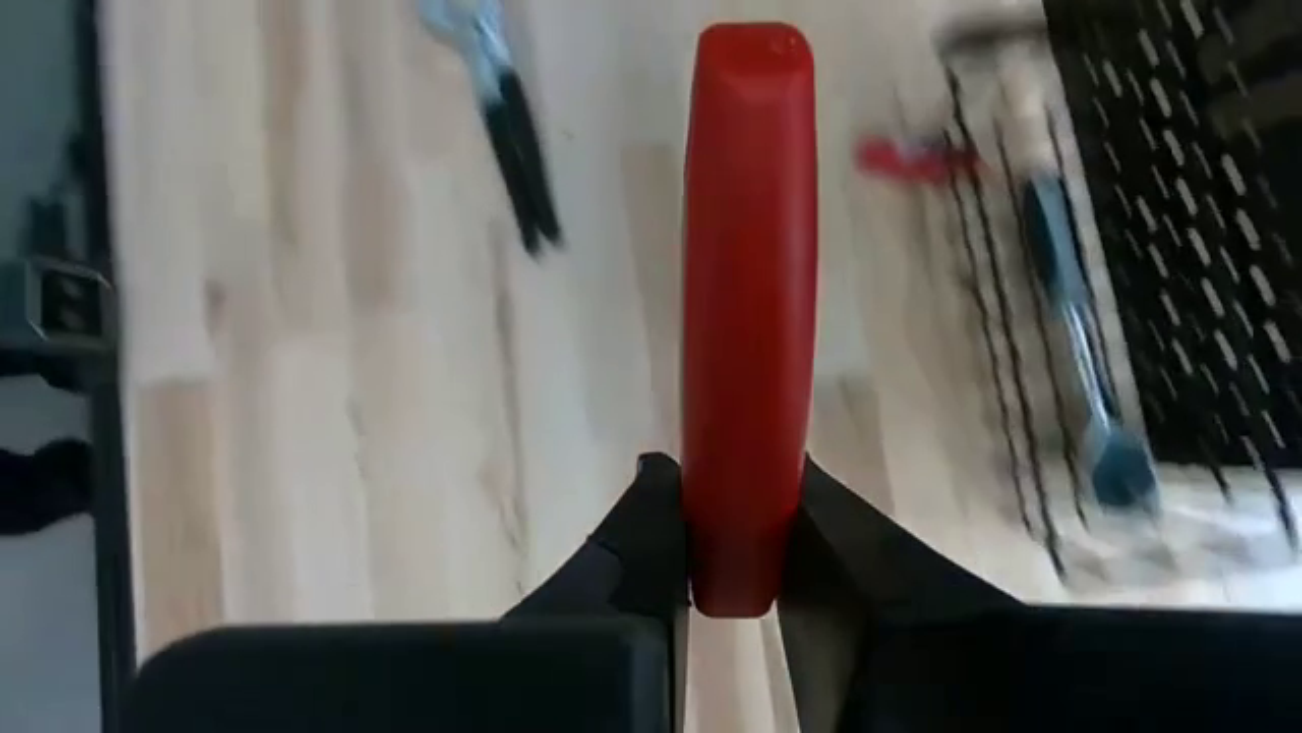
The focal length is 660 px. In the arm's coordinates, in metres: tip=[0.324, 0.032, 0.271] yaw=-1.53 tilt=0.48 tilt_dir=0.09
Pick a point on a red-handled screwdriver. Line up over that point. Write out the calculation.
Red-handled screwdriver: pixel (747, 286)
Going straight down, the gripper lands at: (726, 480)
Offset right in the image ≈ 0.000 m
Offset up in the image ≈ 0.023 m
Image right, in the arm's axes = (cos(yaw), sin(yaw)) = (cos(-1.53), sin(-1.53)) = (0.041, -0.999)
Image up, in the arm's axes = (-sin(yaw), cos(yaw)) = (0.999, 0.041)
Move = offset right × image right + offset up × image up = 0.000 × (0.041, -0.999) + 0.023 × (0.999, 0.041) = (0.023, 0.001) m
New position = tip + move = (0.324, 0.032) + (0.023, 0.001) = (0.347, 0.033) m
Distance to move = √(0.023² + 0.001²) = 0.023 m
Lined up before the move (within 0.02 m)? 0.023 ≥ 0.02, so no
